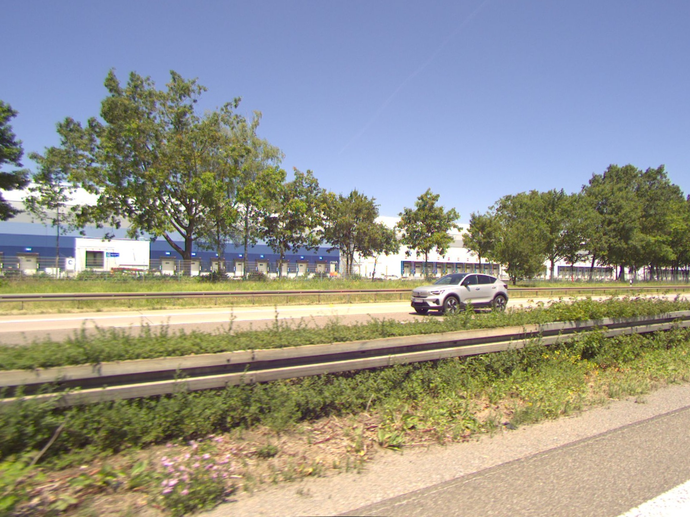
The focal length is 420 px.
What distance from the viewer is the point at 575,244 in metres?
69.0

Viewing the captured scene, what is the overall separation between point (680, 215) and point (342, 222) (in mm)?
67774

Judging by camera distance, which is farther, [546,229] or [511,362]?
[546,229]

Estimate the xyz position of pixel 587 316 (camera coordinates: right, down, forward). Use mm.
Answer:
(3702, 849, 6457)

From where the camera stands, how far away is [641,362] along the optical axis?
20.5ft

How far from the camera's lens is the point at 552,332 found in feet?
19.3

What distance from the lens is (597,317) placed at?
664 centimetres

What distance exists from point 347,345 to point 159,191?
1388 inches

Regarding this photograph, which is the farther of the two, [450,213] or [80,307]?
[450,213]

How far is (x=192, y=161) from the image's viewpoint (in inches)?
1342

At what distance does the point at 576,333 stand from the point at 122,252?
78.9 m

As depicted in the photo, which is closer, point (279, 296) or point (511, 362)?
point (511, 362)

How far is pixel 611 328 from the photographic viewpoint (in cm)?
671

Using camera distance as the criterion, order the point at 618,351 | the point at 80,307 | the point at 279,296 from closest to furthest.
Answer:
1. the point at 618,351
2. the point at 80,307
3. the point at 279,296

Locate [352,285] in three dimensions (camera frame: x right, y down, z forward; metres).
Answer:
(0.56, 1.88, 30.91)

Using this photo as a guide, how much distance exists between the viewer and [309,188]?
43.2m

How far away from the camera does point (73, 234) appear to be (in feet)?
228

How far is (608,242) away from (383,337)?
74659mm

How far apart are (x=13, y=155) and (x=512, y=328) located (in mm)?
36784

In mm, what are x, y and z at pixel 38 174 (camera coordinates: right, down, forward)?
(-23279, -6143, 32350)

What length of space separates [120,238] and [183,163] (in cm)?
4735

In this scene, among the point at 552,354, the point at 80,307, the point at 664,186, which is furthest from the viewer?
the point at 664,186

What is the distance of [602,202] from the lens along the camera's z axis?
66.5m
